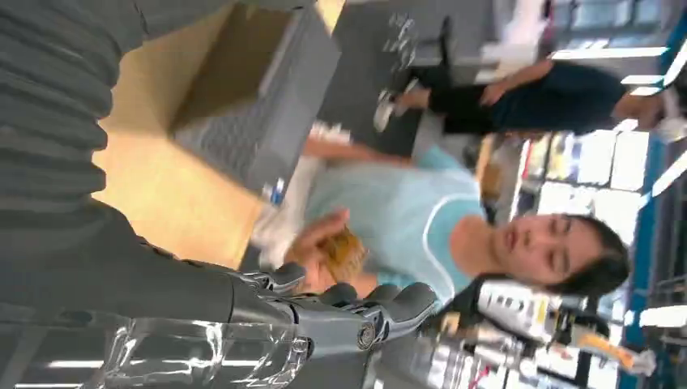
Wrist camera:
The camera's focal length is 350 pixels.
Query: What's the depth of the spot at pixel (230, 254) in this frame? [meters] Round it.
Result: 0.57 m
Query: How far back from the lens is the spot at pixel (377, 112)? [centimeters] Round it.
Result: 272 cm
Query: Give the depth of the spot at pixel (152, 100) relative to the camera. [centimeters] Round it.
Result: 42 cm
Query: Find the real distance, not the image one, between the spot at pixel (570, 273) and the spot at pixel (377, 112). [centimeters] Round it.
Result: 221 cm
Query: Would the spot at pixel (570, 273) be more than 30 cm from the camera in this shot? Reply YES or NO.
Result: YES
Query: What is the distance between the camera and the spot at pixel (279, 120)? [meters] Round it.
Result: 0.59 m
